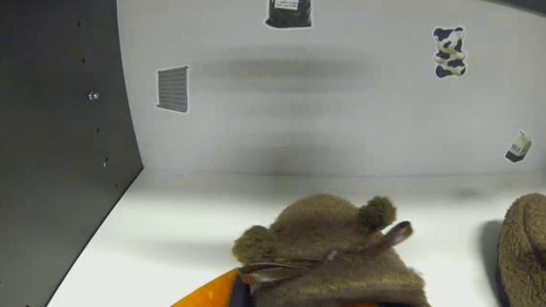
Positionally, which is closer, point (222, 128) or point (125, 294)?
point (125, 294)

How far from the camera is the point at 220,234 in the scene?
22.8 centimetres

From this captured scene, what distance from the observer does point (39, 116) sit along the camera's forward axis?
0.498ft

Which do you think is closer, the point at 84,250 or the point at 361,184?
the point at 84,250

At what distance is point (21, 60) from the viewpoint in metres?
0.126

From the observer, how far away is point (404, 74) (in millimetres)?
229

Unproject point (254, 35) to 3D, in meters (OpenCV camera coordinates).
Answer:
(-0.015, -0.104, 0.221)

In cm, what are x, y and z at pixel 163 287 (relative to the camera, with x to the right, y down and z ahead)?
(-7.2, 10.3, 17.6)

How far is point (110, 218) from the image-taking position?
0.237 m

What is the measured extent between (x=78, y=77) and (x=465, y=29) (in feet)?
1.042

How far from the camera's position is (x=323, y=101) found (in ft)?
0.814

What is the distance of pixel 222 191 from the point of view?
27.7cm

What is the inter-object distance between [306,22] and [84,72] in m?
0.178

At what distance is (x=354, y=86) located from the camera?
23.9 cm

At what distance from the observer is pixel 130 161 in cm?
27.8

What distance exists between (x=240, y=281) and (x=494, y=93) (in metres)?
0.277

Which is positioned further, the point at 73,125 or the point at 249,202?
the point at 249,202

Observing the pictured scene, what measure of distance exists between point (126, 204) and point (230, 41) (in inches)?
7.41

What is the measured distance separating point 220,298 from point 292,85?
189mm

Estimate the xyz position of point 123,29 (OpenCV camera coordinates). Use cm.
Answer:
(-13.1, -11.9, 22.1)

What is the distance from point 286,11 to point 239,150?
5.76 inches
